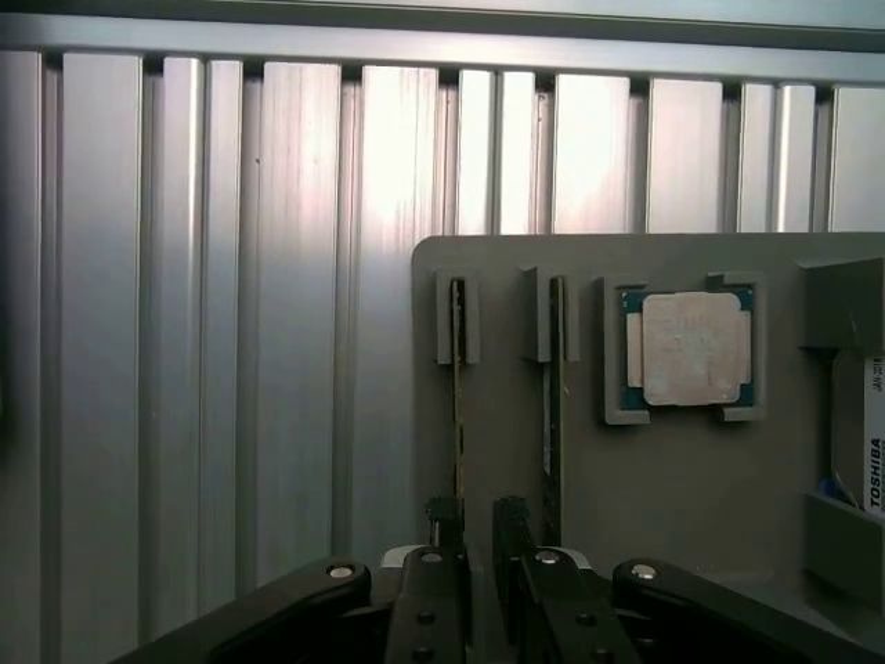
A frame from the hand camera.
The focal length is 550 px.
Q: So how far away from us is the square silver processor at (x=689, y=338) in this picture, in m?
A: 0.207 meters
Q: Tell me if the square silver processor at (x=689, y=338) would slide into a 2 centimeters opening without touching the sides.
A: Nope
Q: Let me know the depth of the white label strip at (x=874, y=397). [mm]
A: 195 millimeters
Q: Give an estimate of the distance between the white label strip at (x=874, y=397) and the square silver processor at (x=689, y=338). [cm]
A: 6.7 centimeters
